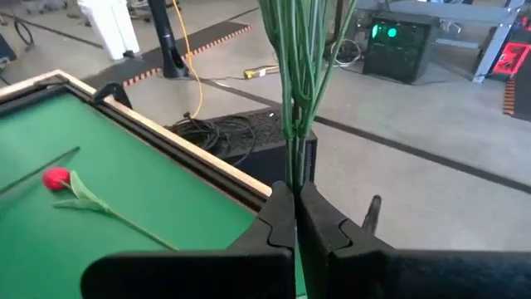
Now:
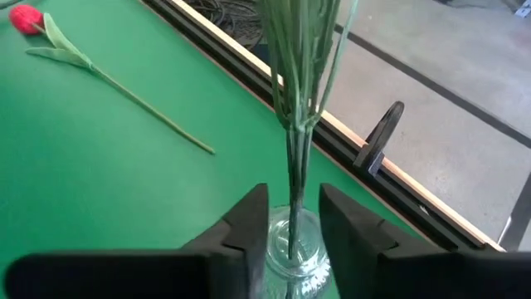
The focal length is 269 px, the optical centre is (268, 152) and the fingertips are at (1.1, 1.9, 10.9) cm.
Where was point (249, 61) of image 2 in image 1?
[246, 184]
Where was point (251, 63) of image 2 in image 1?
[247, 185]
